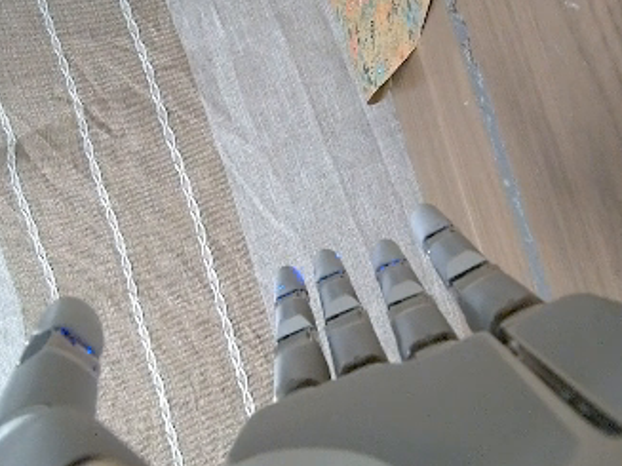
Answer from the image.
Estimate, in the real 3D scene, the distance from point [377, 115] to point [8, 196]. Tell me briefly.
The Euclidean distance from point [377, 115] to point [8, 196] measures 0.495 m.

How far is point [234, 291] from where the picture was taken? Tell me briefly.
The image puts point [234, 291] at a depth of 0.530 m.

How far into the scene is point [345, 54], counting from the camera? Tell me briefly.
Point [345, 54] sits 0.545 m from the camera.

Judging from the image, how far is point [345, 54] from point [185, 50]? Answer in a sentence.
The vector from point [345, 54] to point [185, 50] has a length of 0.208 m.

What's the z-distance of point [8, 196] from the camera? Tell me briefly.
Measured from the camera, point [8, 196] is 0.564 m away.

